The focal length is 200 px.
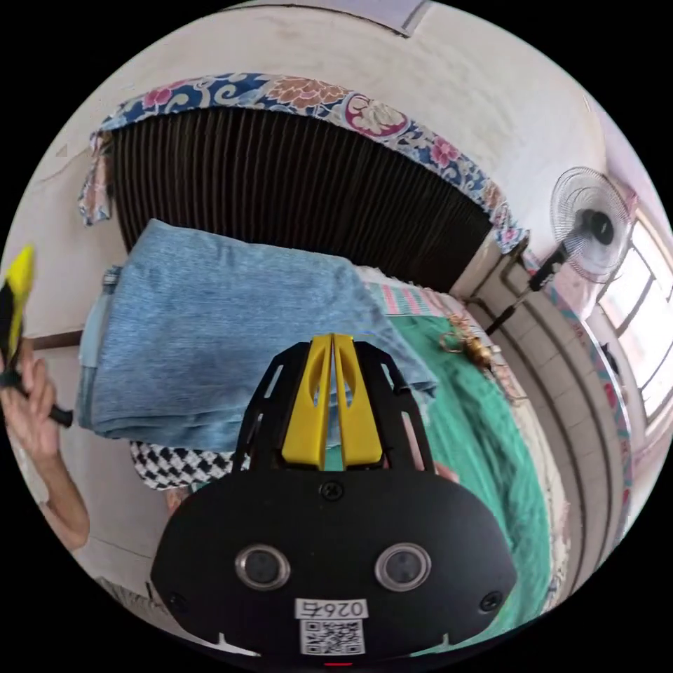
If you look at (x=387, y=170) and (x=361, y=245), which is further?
(x=361, y=245)

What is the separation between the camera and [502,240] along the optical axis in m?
0.803

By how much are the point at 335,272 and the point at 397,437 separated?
31.1 centimetres

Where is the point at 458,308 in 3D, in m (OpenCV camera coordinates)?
(0.563, -0.147, 0.824)

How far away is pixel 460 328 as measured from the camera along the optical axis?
0.646m

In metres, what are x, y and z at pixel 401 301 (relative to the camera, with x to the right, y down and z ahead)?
(0.216, -0.134, 0.660)

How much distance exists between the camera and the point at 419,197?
52.1 centimetres

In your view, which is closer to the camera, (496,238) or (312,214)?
(312,214)

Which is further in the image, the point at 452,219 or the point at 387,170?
the point at 452,219

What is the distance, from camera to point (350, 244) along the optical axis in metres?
0.616

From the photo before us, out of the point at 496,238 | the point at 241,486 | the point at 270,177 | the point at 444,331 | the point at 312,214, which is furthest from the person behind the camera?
the point at 496,238

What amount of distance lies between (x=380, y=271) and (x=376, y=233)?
14.6 centimetres

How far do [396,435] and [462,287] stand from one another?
1372 millimetres

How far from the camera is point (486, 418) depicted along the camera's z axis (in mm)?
437

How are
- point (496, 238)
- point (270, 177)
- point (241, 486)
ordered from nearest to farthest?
1. point (241, 486)
2. point (270, 177)
3. point (496, 238)

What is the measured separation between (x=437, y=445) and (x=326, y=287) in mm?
398

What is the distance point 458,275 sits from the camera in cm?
88.7

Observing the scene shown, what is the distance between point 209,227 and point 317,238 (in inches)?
12.69

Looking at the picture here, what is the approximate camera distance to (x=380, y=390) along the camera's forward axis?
0.269 feet

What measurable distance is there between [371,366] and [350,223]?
23.48 inches

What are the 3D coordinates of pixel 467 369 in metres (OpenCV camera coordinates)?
(0.404, 0.093, 0.539)

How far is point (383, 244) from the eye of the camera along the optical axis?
0.645m

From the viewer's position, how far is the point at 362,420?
0.070 metres
